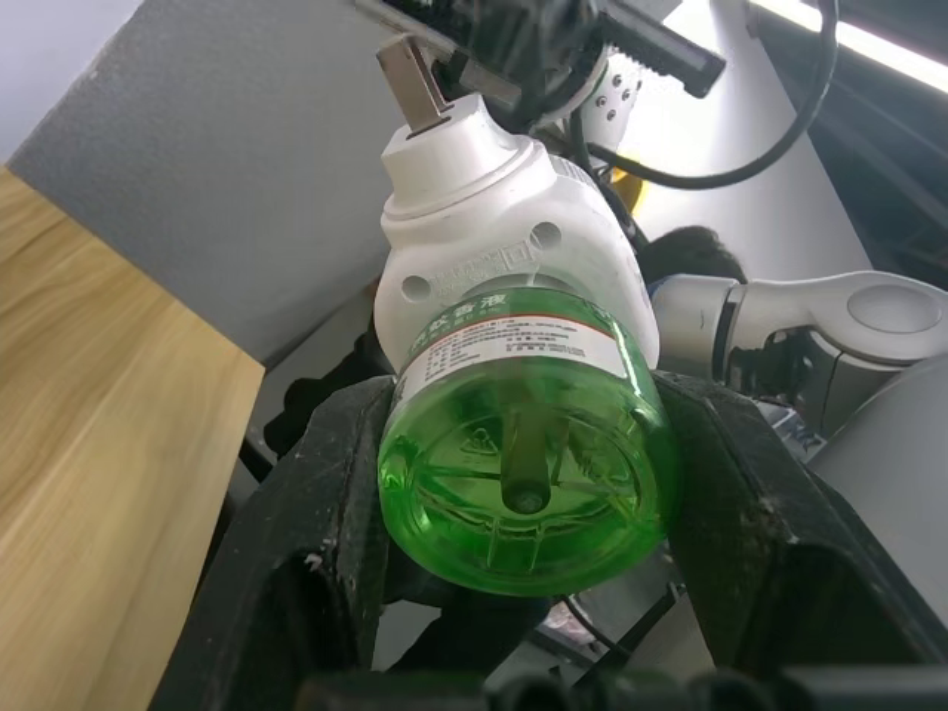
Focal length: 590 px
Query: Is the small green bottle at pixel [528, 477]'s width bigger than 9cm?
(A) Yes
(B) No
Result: (B)
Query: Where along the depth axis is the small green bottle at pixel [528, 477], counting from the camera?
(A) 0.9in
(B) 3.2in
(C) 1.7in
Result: (B)
